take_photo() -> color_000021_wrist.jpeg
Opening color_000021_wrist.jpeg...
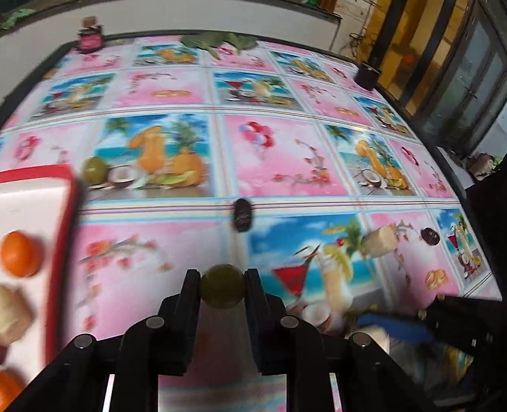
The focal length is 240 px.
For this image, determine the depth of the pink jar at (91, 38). 341 millimeters
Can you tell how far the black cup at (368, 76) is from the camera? 484 millimeters
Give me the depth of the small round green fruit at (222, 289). 109 millimeters
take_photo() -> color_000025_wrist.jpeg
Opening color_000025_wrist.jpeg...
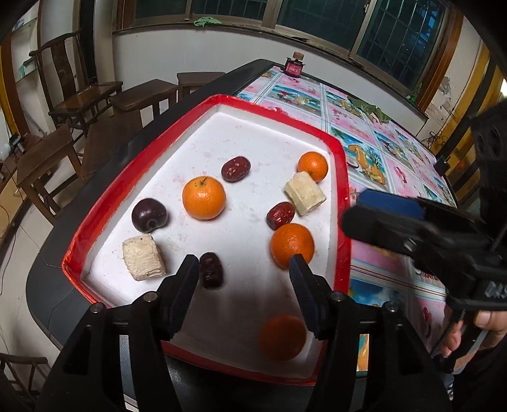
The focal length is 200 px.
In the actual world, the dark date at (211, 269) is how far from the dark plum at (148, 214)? 64 millimeters
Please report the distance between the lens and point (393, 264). 183 millimeters
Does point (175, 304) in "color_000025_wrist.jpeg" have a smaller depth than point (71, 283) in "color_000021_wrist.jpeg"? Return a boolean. True
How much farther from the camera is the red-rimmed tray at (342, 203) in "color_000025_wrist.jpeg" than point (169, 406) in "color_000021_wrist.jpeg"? 86 millimeters
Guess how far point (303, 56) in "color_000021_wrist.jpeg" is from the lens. 517 millimeters
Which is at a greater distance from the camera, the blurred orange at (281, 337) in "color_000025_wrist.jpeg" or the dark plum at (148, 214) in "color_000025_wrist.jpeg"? The dark plum
